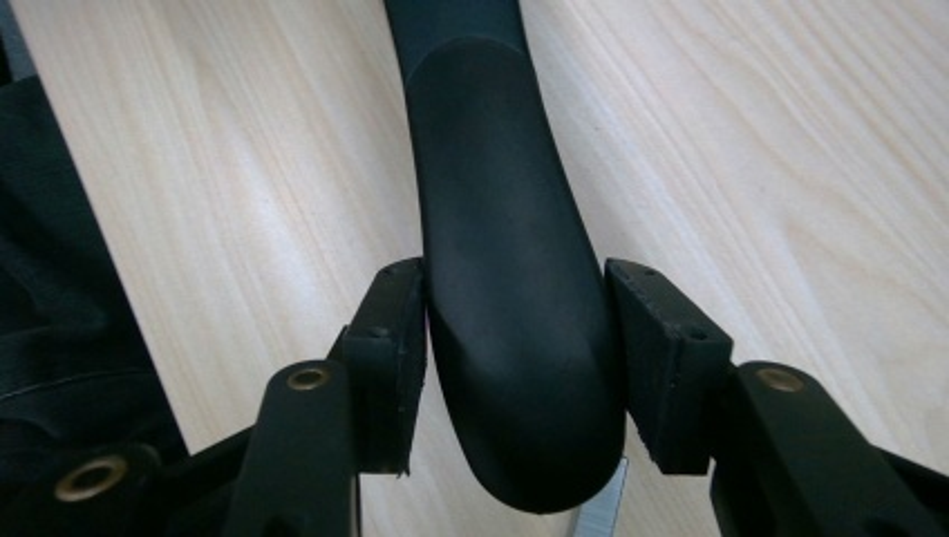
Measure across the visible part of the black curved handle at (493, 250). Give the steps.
Real size: about 3.5 cm
Endpoints: (425, 266), (582, 230)
Apparent size = sqrt((582 - 425)^2 + (266 - 230)^2) = 161 px
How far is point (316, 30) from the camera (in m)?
0.214
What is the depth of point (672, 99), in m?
0.195
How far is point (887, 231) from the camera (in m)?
0.179
